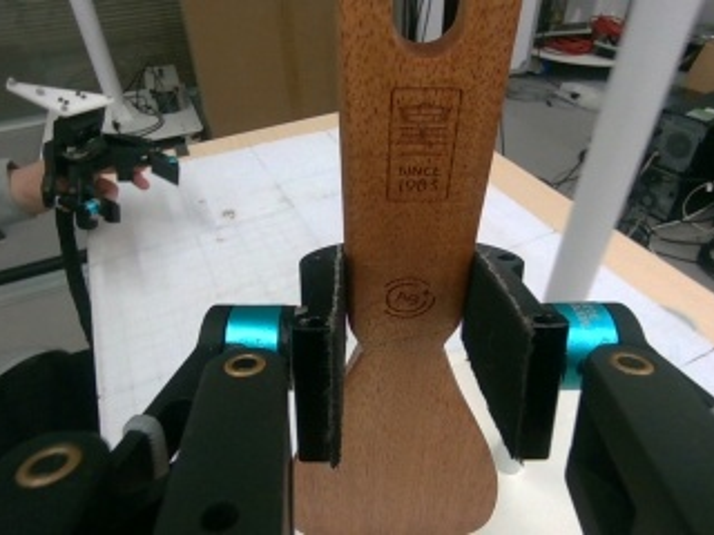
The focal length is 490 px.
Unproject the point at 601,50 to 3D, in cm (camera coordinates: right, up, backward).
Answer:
(130.0, 115.9, -256.3)

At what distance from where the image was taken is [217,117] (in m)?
2.065

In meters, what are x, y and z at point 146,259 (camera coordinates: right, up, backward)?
(-0.242, 0.009, -0.555)

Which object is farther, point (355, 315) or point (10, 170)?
point (10, 170)

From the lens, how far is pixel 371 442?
11.3 cm

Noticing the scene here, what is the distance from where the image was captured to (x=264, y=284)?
1.682 ft

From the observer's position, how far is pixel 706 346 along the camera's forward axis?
42.4 centimetres

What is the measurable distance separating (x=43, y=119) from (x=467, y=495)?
3092 millimetres

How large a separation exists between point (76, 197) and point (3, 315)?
1239 millimetres

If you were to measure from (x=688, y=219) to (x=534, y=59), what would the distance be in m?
1.522

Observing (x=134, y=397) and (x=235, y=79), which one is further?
(x=235, y=79)

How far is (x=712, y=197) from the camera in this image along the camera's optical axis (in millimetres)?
1560

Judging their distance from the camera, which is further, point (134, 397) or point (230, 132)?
point (230, 132)

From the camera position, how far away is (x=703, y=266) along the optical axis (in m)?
1.481

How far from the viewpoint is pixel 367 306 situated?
0.099 m

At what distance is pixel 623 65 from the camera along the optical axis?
0.170 m

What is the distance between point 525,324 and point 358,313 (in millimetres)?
37

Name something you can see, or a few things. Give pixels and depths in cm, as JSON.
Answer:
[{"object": "wooden spatula", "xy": [400, 224], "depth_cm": 8.9}]
